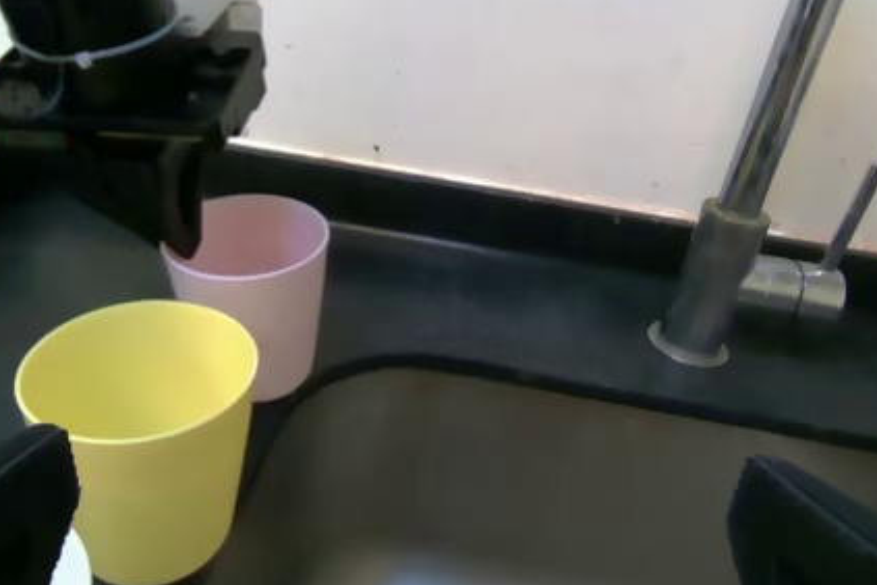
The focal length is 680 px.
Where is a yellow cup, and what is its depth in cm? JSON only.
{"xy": [137, 376], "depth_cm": 26.4}
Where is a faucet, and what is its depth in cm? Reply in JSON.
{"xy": [734, 276], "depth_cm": 37.6}
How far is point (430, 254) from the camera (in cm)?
48.5
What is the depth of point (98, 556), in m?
0.24
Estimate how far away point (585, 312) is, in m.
0.44
